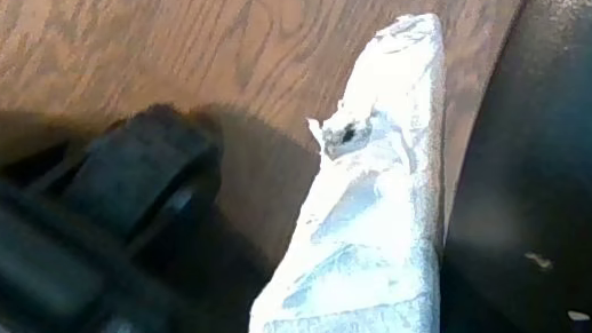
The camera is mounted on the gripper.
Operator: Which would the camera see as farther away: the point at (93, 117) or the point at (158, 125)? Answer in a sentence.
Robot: Of the point at (93, 117) and the point at (158, 125), the camera is farther from the point at (93, 117).
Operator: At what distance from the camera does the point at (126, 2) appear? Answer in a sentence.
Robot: The distance from the camera to the point at (126, 2) is 61.8 cm.
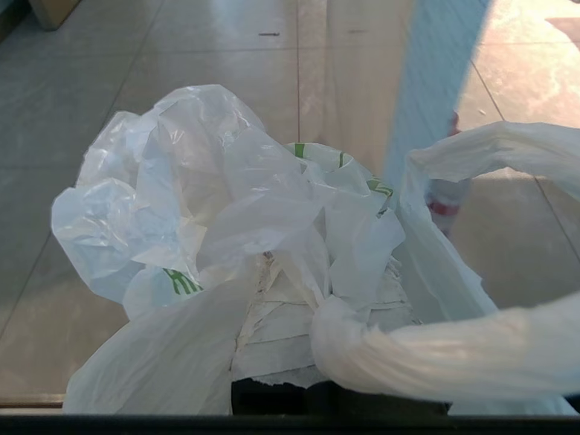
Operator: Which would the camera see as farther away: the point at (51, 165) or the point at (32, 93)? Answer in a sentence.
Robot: Of the point at (51, 165) and the point at (32, 93), the camera is farther from the point at (32, 93).
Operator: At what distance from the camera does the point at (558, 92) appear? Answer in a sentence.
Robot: The distance from the camera to the point at (558, 92) is 127.5 cm.
